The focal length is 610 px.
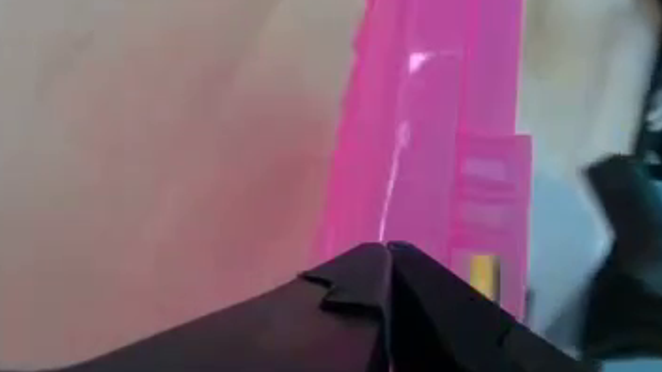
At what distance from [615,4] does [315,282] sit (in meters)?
0.452

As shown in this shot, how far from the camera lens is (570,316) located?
298mm

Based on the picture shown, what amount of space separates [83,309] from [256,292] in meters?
0.063

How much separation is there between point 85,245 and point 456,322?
0.129 meters

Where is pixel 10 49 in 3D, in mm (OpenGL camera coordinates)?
(-85, 36, -157)

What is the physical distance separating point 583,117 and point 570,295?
0.521ft

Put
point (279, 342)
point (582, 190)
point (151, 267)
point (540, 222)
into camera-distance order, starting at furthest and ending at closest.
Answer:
point (582, 190)
point (540, 222)
point (151, 267)
point (279, 342)

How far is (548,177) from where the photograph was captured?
1.232 ft

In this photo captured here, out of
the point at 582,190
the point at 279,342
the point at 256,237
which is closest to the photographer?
the point at 279,342

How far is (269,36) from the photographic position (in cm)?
22.0

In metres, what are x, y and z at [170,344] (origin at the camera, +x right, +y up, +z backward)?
(-0.017, -0.016, -0.063)

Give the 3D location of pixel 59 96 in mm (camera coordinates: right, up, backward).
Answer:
(-76, 25, -166)

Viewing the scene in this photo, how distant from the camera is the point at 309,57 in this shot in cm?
23.4

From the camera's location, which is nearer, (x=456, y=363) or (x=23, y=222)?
(x=456, y=363)

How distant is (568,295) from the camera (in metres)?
0.306

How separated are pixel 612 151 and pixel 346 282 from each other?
1.370 ft

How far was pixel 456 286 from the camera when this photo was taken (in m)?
0.087

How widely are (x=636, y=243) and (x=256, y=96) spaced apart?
14.3 centimetres

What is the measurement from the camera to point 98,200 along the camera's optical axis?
17.5 cm

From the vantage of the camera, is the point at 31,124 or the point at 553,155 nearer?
the point at 31,124

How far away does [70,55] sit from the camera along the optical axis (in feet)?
0.551

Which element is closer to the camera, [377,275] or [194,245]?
[377,275]

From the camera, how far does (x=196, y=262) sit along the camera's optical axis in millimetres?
199
